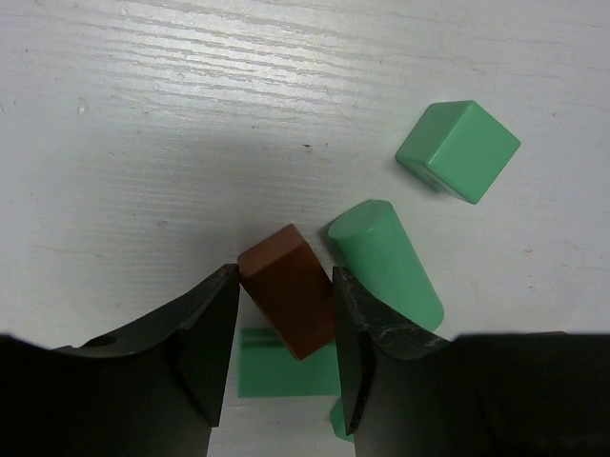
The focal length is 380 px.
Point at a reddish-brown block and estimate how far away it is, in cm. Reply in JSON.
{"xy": [288, 303], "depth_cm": 14.7}
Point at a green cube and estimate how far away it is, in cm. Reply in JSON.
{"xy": [459, 150], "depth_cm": 14.1}
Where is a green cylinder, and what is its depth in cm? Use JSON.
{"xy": [389, 262], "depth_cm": 15.4}
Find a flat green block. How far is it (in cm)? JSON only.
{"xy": [276, 377], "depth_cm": 17.3}
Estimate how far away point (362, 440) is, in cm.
8.9
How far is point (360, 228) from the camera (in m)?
0.150
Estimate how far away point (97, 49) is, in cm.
13.8
